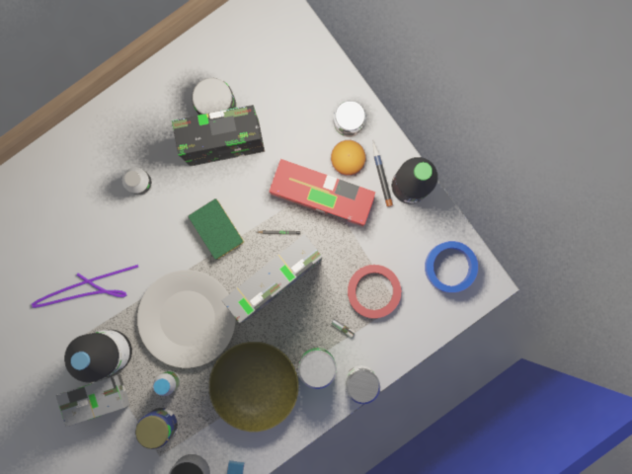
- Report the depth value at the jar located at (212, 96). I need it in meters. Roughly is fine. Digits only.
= 2.3
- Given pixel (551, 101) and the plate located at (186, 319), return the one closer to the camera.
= plate located at (186, 319)
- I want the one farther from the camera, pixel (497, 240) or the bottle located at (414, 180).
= pixel (497, 240)
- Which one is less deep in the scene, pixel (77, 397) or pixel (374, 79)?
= pixel (77, 397)
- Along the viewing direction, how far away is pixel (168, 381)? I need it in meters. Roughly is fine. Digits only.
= 2.3
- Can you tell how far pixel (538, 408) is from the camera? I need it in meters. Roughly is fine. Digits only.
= 2.5
